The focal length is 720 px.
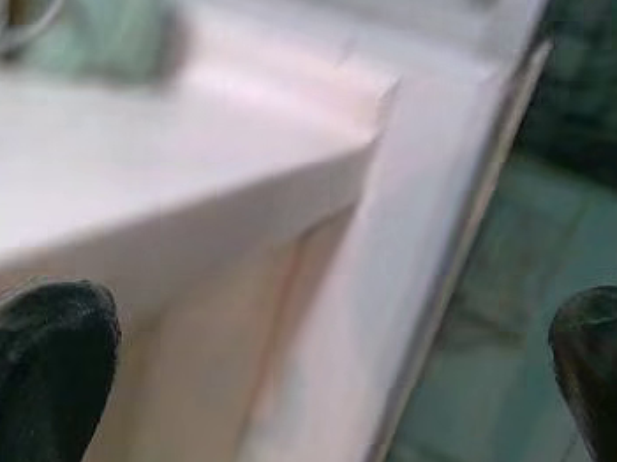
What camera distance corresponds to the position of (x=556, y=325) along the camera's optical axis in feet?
0.338

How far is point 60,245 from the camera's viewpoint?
164 millimetres

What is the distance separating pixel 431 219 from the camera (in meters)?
0.410

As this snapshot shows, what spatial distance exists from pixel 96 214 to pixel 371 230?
0.259m

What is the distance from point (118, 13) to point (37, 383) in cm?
29.0

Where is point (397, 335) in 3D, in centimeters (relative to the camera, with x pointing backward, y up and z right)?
(-42.7, -6.2, 5.2)

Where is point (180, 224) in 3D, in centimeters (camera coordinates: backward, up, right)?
(-21.5, 0.2, -3.9)

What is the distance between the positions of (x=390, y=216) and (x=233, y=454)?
0.660 ft

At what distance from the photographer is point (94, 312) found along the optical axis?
0.090 meters

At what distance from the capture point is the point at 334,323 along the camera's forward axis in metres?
0.442

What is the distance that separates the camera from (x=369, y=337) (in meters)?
0.435

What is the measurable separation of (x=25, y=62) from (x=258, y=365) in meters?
0.234

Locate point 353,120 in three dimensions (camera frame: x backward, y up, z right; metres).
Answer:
(-0.406, 0.061, 0.025)

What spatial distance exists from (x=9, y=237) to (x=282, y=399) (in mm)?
327

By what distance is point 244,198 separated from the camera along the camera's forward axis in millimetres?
253

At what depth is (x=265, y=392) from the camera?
1.515 ft

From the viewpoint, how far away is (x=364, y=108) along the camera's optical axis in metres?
0.405
